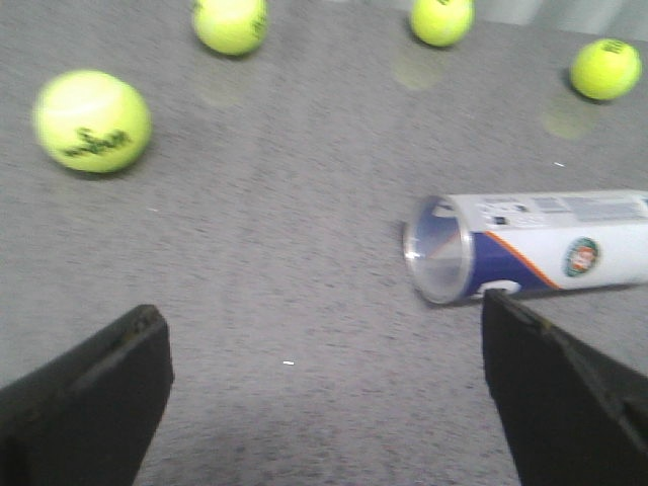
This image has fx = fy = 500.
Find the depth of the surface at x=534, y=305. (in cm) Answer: 37.7
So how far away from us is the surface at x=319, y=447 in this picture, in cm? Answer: 27.8
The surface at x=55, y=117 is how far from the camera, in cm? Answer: 31.1
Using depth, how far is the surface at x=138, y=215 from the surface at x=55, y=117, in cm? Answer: 7.8
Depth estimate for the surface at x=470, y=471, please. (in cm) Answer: 29.0
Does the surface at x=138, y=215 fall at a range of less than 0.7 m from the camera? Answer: Yes
